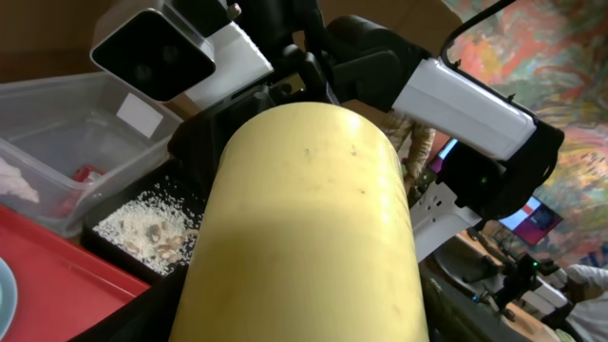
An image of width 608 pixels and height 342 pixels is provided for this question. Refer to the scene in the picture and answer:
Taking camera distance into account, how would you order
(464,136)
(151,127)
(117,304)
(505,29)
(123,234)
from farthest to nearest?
(505,29) > (151,127) > (123,234) > (117,304) > (464,136)

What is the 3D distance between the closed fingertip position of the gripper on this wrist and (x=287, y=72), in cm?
11.9

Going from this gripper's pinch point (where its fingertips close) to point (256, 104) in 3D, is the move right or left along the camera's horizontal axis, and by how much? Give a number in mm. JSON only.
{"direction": "left", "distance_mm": 23}

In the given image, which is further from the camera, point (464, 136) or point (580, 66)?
point (580, 66)

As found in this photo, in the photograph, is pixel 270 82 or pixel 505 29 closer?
pixel 270 82

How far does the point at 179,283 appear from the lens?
0.081m

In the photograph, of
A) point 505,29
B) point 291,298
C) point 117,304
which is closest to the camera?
point 291,298

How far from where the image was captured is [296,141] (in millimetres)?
92

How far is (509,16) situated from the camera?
2325mm

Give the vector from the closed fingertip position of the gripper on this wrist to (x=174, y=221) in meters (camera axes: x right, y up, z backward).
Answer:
(-0.230, -0.054, -0.450)

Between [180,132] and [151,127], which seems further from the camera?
[151,127]

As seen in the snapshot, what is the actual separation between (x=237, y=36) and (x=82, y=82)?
1.667ft

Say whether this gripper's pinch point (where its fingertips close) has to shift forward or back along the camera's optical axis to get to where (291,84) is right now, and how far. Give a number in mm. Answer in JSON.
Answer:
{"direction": "forward", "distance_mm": 76}

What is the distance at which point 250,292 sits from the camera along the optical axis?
0.066 m

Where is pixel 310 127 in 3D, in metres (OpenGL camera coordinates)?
(0.002, 0.014, -0.095)

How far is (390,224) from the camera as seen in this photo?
0.270 ft

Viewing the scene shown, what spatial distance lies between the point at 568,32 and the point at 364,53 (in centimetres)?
306.9

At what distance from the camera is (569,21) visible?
7.620 ft

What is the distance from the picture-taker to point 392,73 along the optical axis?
235mm

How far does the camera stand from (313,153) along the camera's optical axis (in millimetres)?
88

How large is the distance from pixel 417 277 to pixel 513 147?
1.032 ft

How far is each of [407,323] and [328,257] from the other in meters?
0.023

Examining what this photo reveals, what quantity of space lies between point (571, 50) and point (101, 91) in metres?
3.164

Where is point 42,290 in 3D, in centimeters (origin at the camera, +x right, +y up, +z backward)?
(-29.6, -13.3, -34.3)

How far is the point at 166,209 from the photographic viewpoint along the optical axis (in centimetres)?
55.5

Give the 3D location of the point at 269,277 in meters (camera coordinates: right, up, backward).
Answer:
(-0.008, -0.023, -0.067)

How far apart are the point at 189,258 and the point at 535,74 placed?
297.8 centimetres
